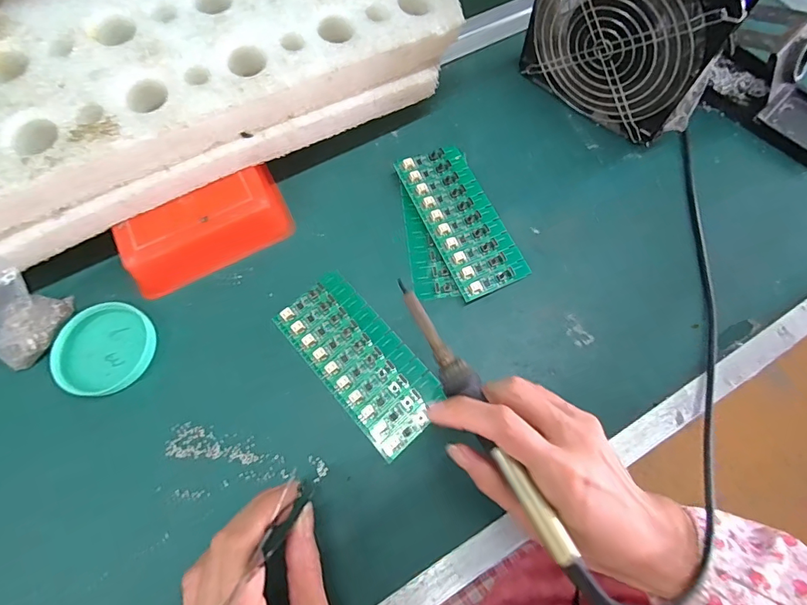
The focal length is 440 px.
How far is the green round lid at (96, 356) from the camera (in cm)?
32.8
